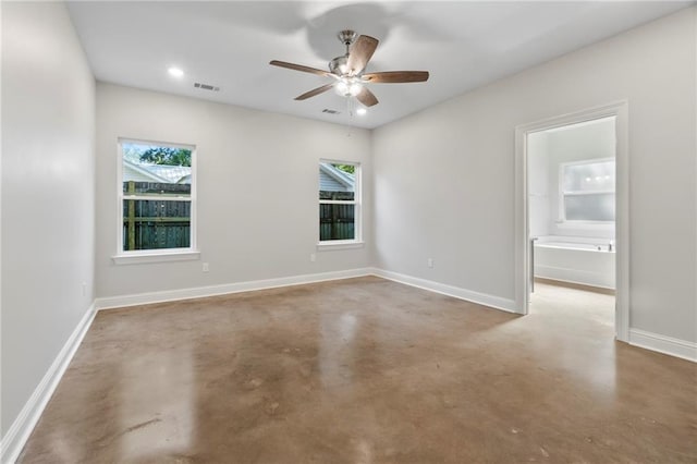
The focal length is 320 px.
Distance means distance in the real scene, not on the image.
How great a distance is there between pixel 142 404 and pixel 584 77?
4.63m

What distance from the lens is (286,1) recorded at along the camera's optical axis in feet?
8.18

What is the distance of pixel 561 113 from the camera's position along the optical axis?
11.0 ft

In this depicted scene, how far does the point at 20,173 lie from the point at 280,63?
189cm

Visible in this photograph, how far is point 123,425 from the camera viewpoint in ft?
5.82

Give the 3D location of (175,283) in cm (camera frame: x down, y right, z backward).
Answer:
(73, -242, -445)

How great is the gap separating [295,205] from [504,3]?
3844 millimetres

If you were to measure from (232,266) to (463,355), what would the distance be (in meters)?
3.54

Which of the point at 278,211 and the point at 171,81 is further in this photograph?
the point at 278,211

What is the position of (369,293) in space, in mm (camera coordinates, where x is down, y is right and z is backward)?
(931, 321, -4797)

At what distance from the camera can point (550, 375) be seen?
2.34 m

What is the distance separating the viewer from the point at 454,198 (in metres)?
4.59

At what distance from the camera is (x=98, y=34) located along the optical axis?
2928 mm

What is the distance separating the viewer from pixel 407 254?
545 cm

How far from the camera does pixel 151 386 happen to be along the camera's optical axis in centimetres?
219

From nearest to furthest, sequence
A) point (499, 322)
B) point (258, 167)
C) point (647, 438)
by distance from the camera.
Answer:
point (647, 438), point (499, 322), point (258, 167)

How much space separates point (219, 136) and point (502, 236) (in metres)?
4.19

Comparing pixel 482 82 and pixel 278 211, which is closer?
pixel 482 82

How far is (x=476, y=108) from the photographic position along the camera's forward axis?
13.9 ft

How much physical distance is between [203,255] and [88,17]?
9.50 feet

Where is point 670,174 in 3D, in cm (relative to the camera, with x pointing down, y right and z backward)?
(-48, 271, -267)

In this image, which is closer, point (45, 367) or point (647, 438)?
point (647, 438)

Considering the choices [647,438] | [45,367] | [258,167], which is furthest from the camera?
[258,167]
